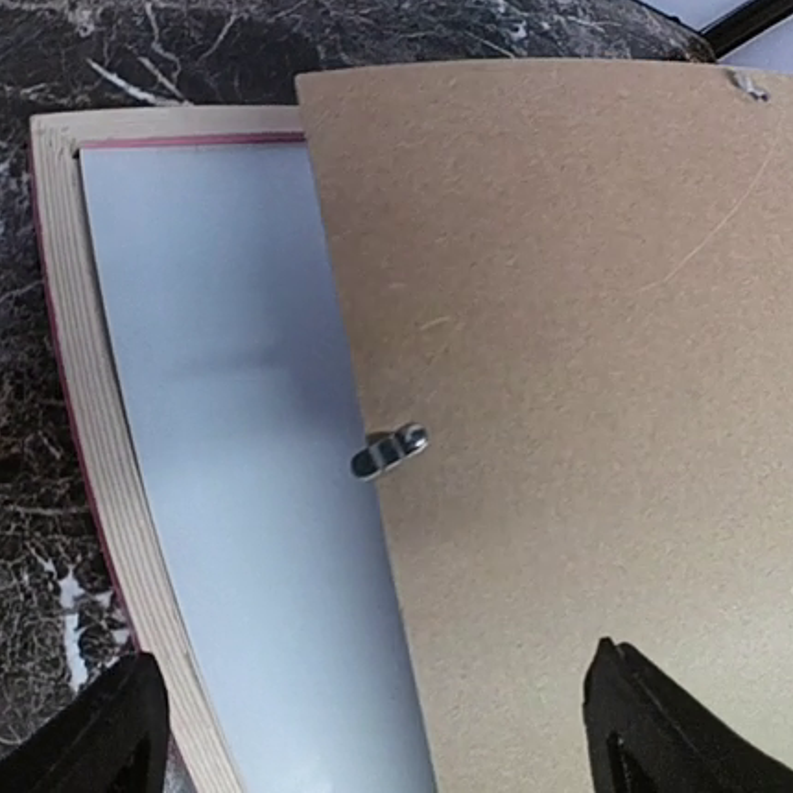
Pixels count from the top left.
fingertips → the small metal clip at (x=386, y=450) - 8.4 cm
